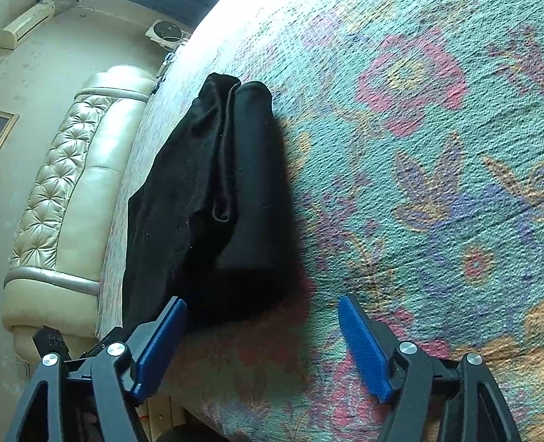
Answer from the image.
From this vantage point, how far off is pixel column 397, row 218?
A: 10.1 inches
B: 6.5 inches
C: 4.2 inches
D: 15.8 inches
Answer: C
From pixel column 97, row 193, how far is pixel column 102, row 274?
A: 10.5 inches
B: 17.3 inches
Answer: B
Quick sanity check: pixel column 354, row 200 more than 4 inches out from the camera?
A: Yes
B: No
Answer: A
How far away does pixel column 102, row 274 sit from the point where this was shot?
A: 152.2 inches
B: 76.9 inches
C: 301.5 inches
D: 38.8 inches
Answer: D
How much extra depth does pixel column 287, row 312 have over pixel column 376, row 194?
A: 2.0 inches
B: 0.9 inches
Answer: B
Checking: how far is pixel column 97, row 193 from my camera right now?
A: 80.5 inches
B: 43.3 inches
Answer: B
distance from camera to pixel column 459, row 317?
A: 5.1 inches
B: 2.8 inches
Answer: B
